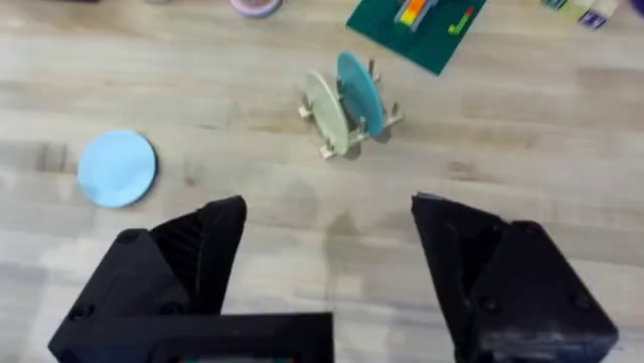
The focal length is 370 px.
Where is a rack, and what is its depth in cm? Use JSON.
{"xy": [342, 141], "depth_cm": 45.5}
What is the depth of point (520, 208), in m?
0.497
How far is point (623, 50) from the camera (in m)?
0.527
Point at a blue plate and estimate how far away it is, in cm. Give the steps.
Location: (117, 167)
Opposite edges: (76, 168), (158, 168)
Size in the image = 158 - 76 = 82 px
True size: about 12.4 cm
Depth = focal length * true size / size in the image = 370 * 12.4 / 82 = 56.0 cm
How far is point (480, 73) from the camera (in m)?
0.534
